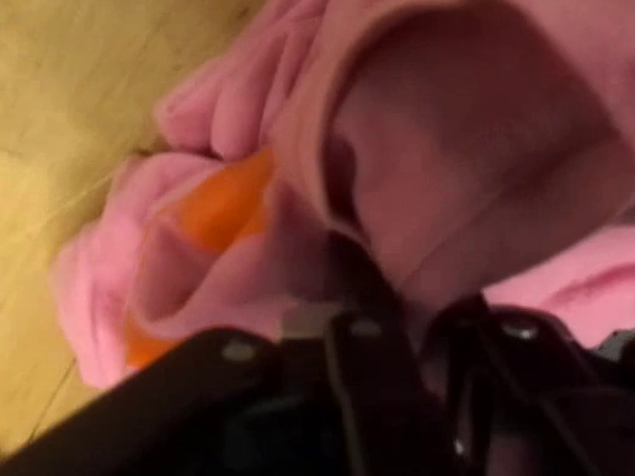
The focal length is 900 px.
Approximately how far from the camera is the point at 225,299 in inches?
6.44

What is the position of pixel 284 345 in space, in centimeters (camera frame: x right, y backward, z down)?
(-0.5, -13.6, 1.6)

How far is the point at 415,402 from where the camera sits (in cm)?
10.5

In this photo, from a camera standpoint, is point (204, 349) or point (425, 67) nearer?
point (204, 349)

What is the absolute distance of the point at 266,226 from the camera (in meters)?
0.163

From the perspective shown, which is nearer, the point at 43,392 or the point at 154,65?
the point at 154,65

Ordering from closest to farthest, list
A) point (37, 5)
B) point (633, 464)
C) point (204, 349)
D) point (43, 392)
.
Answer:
point (633, 464)
point (204, 349)
point (37, 5)
point (43, 392)

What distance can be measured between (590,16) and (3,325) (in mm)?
227

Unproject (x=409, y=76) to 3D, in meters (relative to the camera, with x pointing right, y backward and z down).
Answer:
(0.015, -0.147, -0.026)

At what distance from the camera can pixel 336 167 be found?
0.154 meters

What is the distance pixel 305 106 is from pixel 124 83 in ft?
0.385

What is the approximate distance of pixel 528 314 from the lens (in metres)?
0.136

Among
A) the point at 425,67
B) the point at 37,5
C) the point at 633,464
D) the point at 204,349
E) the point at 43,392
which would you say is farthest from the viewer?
the point at 43,392

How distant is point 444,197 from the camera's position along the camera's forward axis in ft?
0.470

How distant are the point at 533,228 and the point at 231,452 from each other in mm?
56

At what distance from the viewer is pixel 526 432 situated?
0.366 feet

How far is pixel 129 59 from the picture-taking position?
253mm

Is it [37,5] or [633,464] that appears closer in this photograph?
[633,464]

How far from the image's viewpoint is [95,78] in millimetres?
255

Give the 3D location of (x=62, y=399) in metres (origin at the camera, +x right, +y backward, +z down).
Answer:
(-0.090, -0.316, 0.057)

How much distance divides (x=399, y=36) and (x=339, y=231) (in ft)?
0.113

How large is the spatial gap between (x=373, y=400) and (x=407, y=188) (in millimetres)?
49
